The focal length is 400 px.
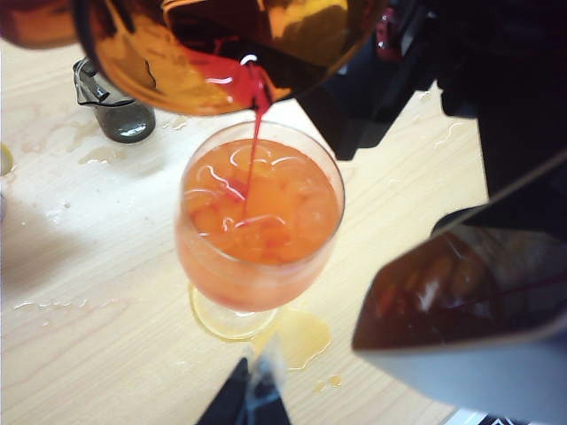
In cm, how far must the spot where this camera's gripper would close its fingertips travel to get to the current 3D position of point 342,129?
7.3

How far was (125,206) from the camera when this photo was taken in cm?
35.1

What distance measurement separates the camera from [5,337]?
0.976 feet

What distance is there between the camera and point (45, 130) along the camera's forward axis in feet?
1.201

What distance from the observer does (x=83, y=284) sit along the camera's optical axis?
0.321 m

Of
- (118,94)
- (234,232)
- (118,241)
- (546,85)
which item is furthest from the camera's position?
(118,94)

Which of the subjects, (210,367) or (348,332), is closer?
(210,367)

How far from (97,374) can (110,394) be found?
1.8 cm

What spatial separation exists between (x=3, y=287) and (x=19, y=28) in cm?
30.3

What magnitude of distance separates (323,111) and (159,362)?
26.0 centimetres

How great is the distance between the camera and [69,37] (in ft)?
0.261

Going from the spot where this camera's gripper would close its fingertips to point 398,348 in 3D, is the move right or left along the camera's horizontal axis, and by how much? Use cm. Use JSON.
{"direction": "right", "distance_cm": 2.7}

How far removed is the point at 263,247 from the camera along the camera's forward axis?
160 mm

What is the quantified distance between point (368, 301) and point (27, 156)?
37.0 cm

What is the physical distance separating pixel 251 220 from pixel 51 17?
0.331 ft

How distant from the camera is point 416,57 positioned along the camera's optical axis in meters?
0.120

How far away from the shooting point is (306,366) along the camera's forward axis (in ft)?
1.065

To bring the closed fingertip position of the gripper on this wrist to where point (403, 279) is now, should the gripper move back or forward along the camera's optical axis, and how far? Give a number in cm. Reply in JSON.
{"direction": "back", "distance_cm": 1.8}

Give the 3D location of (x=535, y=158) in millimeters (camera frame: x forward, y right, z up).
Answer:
(79, 48, 11)

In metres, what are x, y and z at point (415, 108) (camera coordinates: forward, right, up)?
(0.449, 0.139, 0.117)

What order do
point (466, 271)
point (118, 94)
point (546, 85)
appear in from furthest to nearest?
point (118, 94)
point (546, 85)
point (466, 271)

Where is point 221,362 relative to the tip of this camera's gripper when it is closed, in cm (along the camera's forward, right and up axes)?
(22.0, -4.5, -7.9)

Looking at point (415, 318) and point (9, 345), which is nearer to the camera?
point (415, 318)

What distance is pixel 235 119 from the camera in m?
0.404

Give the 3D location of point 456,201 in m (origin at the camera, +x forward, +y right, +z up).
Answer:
(0.410, 0.168, 0.012)

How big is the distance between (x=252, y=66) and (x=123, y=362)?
0.276m

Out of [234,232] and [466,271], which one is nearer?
[466,271]
